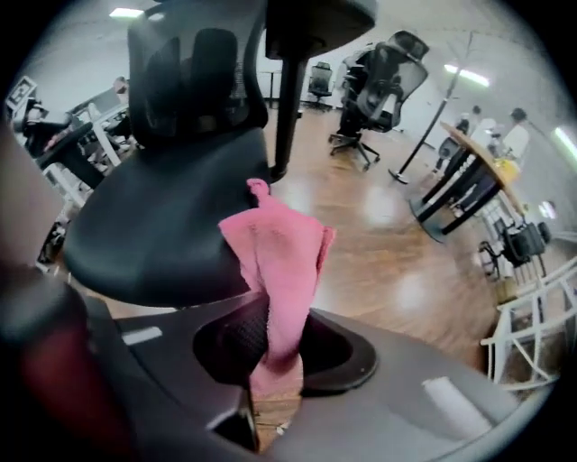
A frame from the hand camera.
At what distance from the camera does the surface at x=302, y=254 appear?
0.099 m.
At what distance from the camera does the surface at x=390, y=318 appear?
0.549 m.
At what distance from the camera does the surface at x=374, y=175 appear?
1.179 m.
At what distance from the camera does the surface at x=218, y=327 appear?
0.052 m.
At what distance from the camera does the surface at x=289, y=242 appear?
0.101 m.
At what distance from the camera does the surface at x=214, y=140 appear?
0.260 m.
